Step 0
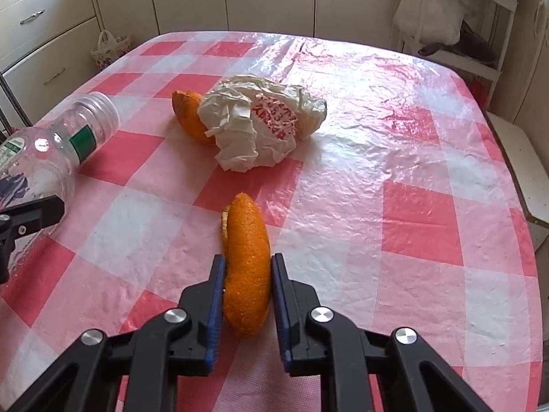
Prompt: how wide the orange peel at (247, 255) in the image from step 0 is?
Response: roughly 1.9 cm

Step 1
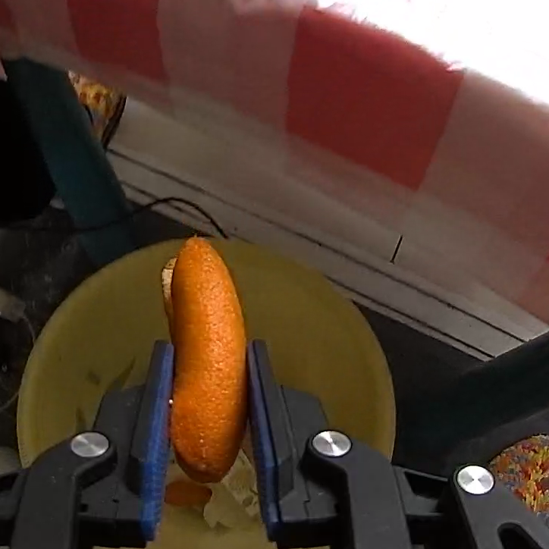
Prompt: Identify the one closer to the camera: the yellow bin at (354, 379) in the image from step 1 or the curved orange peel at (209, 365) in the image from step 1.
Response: the curved orange peel

